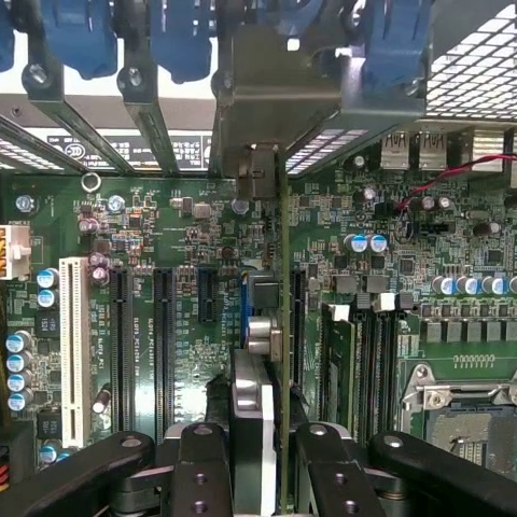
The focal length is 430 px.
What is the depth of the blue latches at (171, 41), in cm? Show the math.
Physical size ≈ 1.1 cm
Endpoints: (150, 42), (209, 40)
Size in pixels = √((209 − 150)² + (42 − 40)²) = 59 px
Depth = focal length × physical size / size in pixels = 430 × 1.1 / 59 = 8.0 cm
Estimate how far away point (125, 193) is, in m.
0.20
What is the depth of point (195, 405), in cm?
20.6
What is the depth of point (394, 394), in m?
0.21
